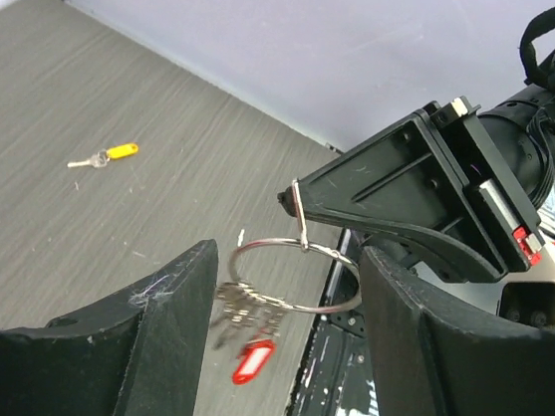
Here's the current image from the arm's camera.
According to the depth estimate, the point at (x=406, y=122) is 20 cm from the camera.
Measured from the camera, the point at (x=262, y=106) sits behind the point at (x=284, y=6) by 14 cm.
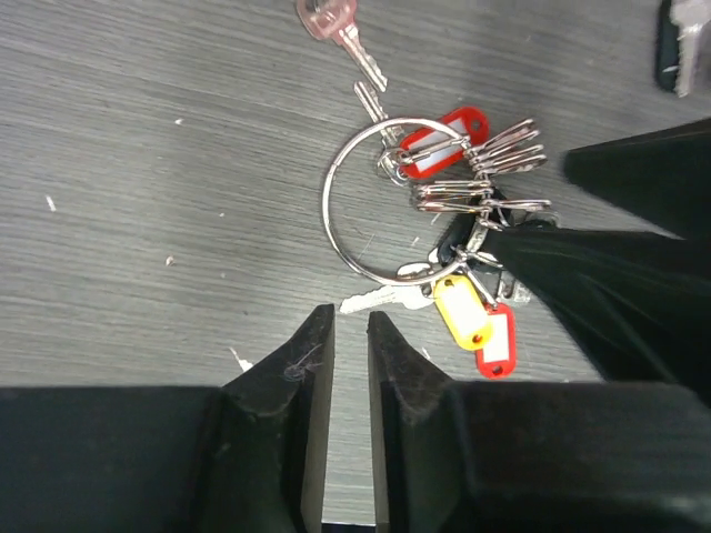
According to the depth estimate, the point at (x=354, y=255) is 22 cm from the camera.
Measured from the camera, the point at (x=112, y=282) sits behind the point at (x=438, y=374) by 12 cm.
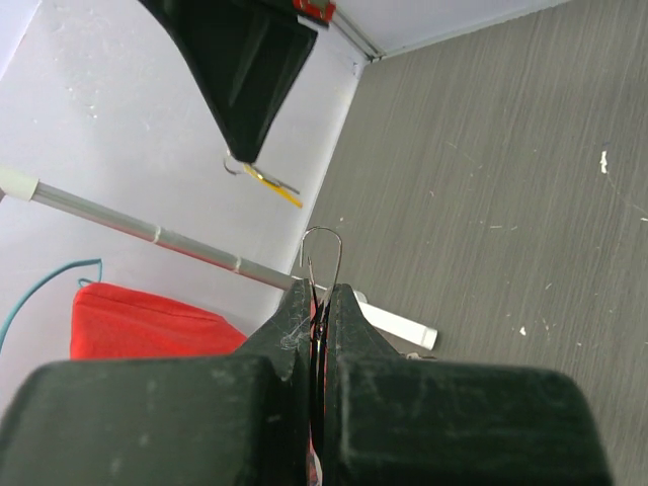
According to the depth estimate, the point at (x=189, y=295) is 78 cm from the camera.
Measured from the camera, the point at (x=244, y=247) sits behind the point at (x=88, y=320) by 33 cm.
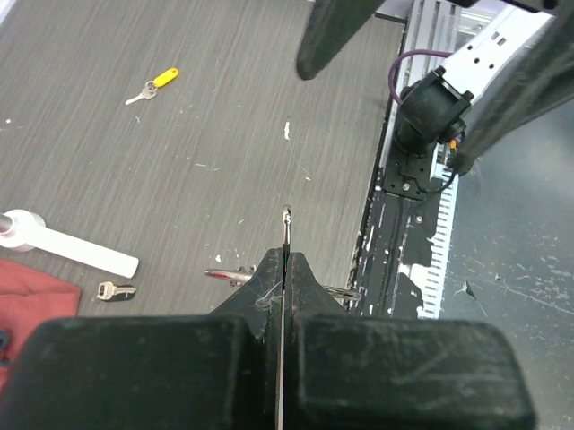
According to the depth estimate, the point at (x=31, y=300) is 47 cm from the camera.
